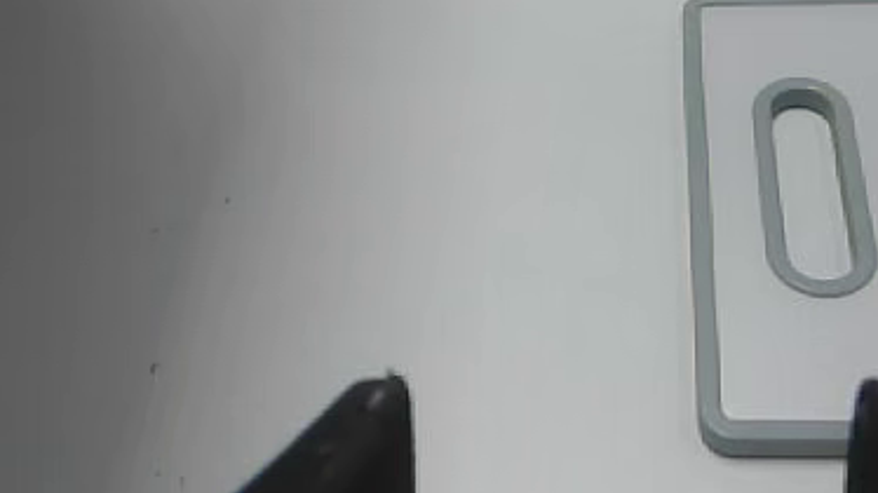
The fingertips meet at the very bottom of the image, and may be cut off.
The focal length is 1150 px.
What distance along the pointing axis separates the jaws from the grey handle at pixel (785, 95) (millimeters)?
365 millimeters
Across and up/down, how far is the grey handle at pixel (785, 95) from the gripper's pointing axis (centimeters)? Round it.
7 centimeters right, then 7 centimeters down
